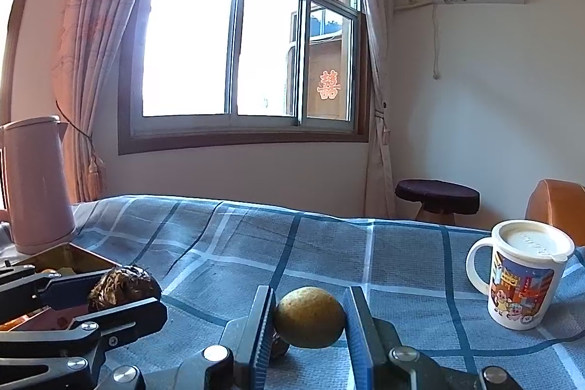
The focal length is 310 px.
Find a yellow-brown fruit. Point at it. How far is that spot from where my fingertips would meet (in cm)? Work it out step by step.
Where the fingertips would meet: at (309, 300), depth ≈ 12.9 cm
Yellow-brown fruit: at (309, 317), depth ≈ 10.5 cm
Ahead = object depth - fingertip depth = 10.5 - 12.9 = -2.4 cm
Right of the fingertips ≈ 0.0 cm
Down from the fingertips ≈ 0.0 cm
Total distance = √(ahead² + right² + down²) = √((-2.4)² + 0.0² + 0.0²) = 2.4 cm
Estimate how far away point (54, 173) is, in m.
0.390
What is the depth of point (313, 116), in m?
2.053
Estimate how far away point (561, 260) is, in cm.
20.7
